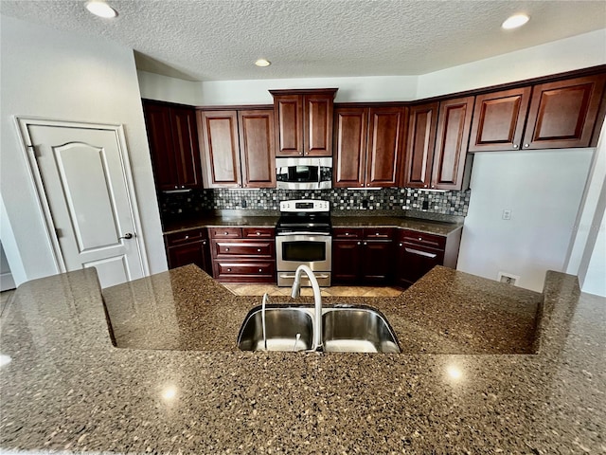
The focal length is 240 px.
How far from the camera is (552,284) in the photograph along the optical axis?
1.18 meters

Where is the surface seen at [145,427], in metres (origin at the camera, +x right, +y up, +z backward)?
(-0.34, -0.43, -0.52)

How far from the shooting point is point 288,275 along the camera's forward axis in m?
3.17

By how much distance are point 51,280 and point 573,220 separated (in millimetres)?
4069

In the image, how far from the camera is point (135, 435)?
19.7 inches

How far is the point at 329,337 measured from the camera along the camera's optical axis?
122 cm

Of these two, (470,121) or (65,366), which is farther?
(470,121)

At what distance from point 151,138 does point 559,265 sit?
452 centimetres

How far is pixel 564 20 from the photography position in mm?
1850

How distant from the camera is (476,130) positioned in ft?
8.28

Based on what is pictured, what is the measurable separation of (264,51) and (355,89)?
135 cm

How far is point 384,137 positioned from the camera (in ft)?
9.90

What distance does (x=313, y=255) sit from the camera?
122 inches

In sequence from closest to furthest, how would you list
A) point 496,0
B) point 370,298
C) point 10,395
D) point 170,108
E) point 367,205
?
point 10,395 → point 370,298 → point 496,0 → point 170,108 → point 367,205

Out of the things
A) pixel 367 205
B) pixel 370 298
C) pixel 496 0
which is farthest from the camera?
pixel 367 205

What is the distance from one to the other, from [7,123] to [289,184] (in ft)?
8.02

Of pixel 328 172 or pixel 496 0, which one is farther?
pixel 328 172

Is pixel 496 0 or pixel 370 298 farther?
pixel 496 0

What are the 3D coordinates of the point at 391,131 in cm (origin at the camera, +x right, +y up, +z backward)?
(110, 120, -300)

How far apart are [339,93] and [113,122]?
2.59 metres

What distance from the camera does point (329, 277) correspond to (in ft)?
10.3

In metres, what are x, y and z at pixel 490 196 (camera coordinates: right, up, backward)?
(2.12, 0.35, -2.71)

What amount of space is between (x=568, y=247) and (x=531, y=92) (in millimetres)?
1461
